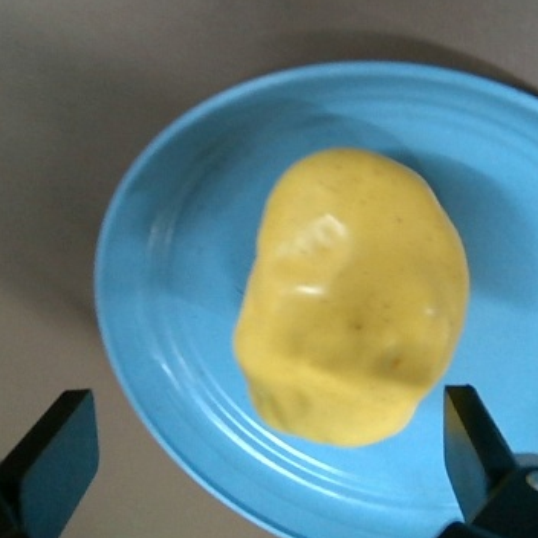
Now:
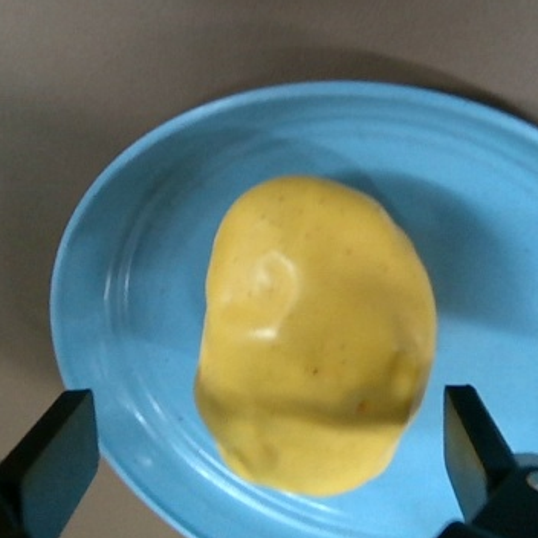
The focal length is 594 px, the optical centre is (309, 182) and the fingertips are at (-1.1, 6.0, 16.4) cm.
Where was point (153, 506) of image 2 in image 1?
[172, 454]
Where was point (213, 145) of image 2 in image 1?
[266, 116]
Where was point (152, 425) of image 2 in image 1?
[177, 378]
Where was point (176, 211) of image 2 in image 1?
[223, 175]
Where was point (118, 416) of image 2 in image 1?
[148, 367]
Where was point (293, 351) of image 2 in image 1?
[340, 306]
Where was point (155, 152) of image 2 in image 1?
[213, 118]
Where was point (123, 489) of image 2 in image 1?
[146, 436]
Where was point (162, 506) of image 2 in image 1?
[180, 454]
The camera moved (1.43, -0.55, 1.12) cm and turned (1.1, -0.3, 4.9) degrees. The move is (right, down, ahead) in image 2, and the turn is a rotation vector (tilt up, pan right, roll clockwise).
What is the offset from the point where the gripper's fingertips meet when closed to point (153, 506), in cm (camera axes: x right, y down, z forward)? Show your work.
Same point in image 1: (172, 454)
Lens distortion: small
With the camera's turn undone = (172, 454) rotated by (-1.1, 0.3, -4.9) degrees = (198, 478)
Shift in x = 198 - 153 = 45 px
Pixels from centre = 198 - 309 = -111 px
Depth = (focal length · move right - pixels from centre · move ahead) / shift = (594 · 1.43 - (-111) · 1.12) / 45 = (849.42 - (-124.32)) / 45 = 973.74 / 45 = 21.6 cm
Right of the camera = (x - centre x) · depth / focal length = (153 - 309) · 21.6 / 594 = -5.7 cm
Down from the camera = (y - centre y) · depth / focal length = (506 - 182) · 21.6 / 594 = 11.8 cm
From the fingertips = (right, down, depth) - fingertips = (-5.7, 11.8, 21.6) - (-1.1, 6.0, 16.4) = (-4.6, 5.8, 5.2) cm
Between the fingers? no
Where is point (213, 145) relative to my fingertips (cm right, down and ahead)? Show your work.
Same point in image 1: (266, 116)
Lens distortion: small
With the camera's turn undone = (266, 116) rotated by (-1.1, 0.3, -4.9) degrees = (264, 131)
Shift in x = 264 - 213 = 51 px
Pixels from centre = 264 - 309 = -45 px
Depth = (focal length · move right - pixels from centre · move ahead) / shift = (594 · 1.43 - (-45) · 1.12) / 51 = (849.42 - (-50.4)) / 51 = 899.82 / 51 = 17.6 cm
Right of the camera = (x - centre x) · depth / focal length = (213 - 309) · 17.6 / 594 = -2.8 cm
Down from the camera = (y - centre y) · depth / focal length = (145 - 182) · 17.6 / 594 = -1.1 cm
From the fingertips = (right, down, depth) - fingertips = (-2.8, -1.1, 17.6) - (-1.1, 6.0, 16.4) = (-1.7, -7.1, 1.2) cm
Between the fingers? no
